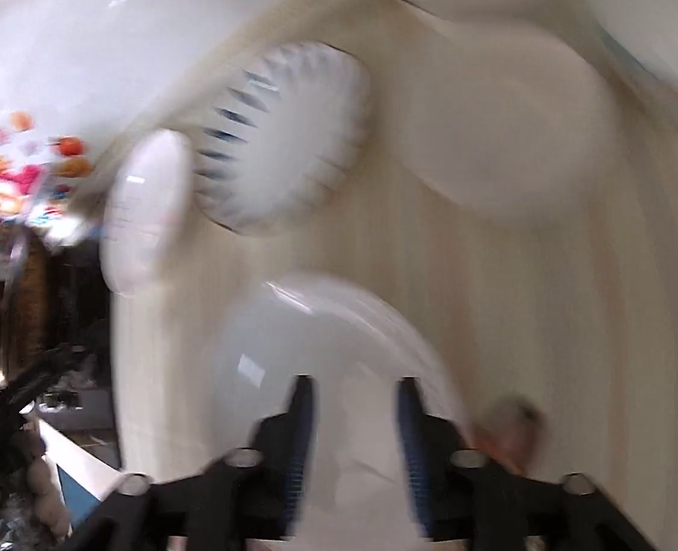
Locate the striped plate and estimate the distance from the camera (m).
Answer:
(291, 136), 0.316 m

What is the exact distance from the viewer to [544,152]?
0.641ft

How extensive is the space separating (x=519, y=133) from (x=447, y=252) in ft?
0.304

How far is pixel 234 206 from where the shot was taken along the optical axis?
343 millimetres

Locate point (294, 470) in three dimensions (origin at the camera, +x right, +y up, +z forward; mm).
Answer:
(-11, -45, 77)

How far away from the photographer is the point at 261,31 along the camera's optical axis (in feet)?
1.056

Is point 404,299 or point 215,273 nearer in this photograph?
point 404,299

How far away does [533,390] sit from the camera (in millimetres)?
182

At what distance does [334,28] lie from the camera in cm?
30.8

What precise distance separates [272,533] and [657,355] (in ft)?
0.677

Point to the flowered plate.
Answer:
[145,209]

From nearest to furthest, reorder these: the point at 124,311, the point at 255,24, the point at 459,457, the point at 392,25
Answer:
the point at 459,457 < the point at 392,25 < the point at 255,24 < the point at 124,311

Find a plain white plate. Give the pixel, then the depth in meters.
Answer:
(331, 364), 0.250 meters

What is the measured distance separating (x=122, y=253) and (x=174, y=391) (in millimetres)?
220

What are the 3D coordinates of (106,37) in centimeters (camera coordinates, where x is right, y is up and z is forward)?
(-25.1, 25.8, 27.7)

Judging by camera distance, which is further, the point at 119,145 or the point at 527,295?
the point at 119,145

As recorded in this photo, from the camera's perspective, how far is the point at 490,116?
8.57 inches

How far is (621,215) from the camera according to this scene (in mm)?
166

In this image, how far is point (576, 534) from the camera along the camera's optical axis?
4.7 centimetres

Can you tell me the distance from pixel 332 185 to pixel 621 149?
0.210 m
